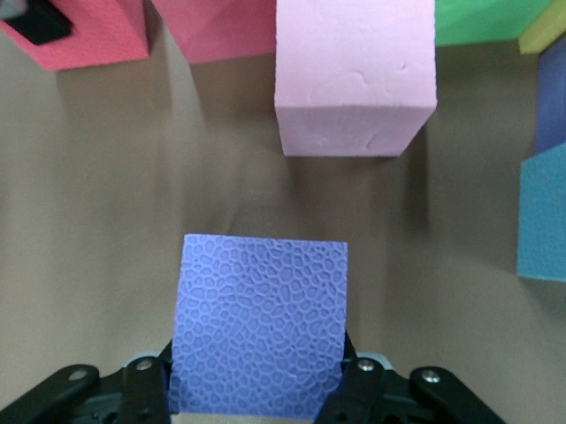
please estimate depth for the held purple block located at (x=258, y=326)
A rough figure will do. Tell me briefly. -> 5 in or so.
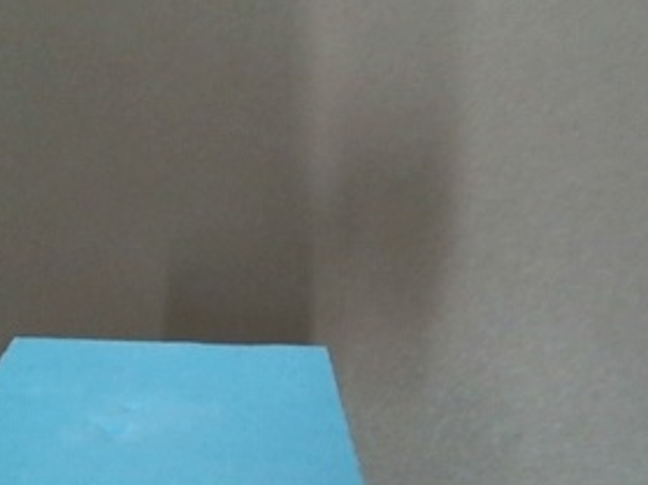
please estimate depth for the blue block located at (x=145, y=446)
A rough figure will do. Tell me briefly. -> 5 in or so.
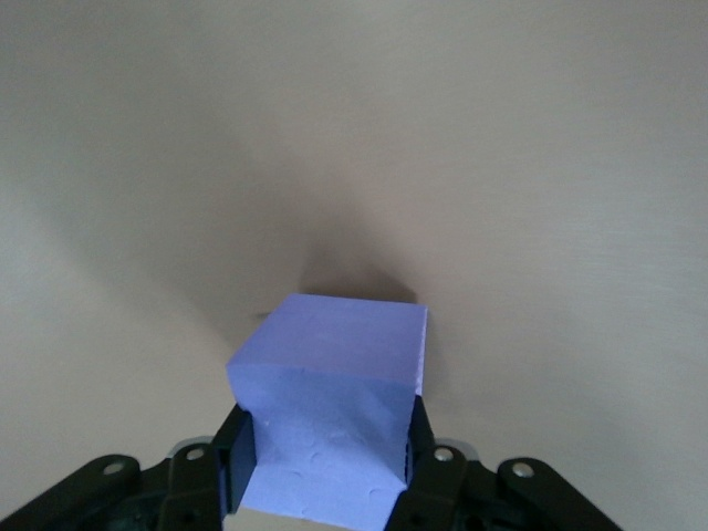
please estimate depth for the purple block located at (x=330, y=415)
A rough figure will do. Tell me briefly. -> 5 in or so.
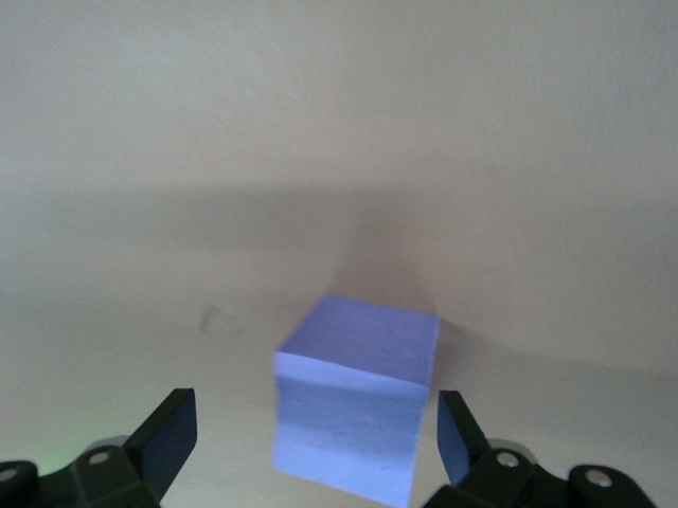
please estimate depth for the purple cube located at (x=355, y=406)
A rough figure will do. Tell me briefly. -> 6 in or so.
